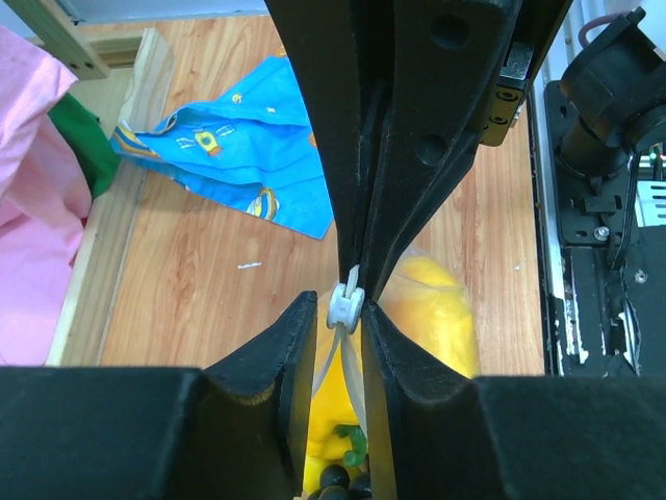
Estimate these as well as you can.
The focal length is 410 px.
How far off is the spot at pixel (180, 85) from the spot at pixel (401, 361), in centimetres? 57.4 cm.
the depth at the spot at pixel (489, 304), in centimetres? 38.9 cm.
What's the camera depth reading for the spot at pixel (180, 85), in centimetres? 54.9 cm.
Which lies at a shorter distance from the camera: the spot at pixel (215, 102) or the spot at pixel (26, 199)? The spot at pixel (26, 199).
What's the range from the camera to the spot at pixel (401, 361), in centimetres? 8.6 cm.
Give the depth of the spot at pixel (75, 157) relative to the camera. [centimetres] 37.0 cm.
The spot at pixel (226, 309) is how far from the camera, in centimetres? 42.5 cm.
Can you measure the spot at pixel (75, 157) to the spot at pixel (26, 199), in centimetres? 5.7 cm.
